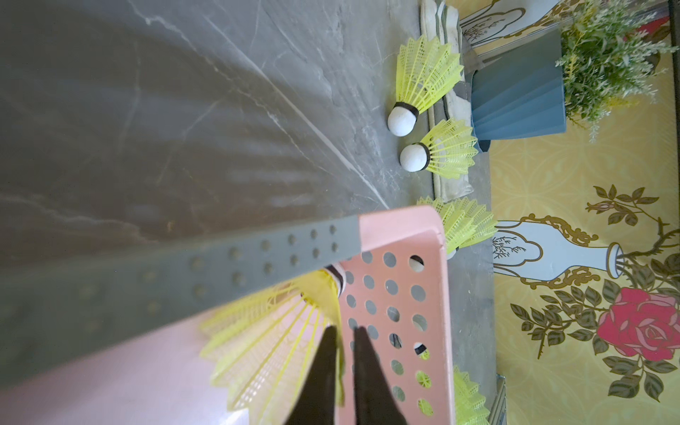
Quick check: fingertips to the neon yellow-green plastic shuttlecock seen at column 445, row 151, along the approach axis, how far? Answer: 18.2 cm forward.
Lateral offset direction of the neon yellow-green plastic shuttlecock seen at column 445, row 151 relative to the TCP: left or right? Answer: Should be right.
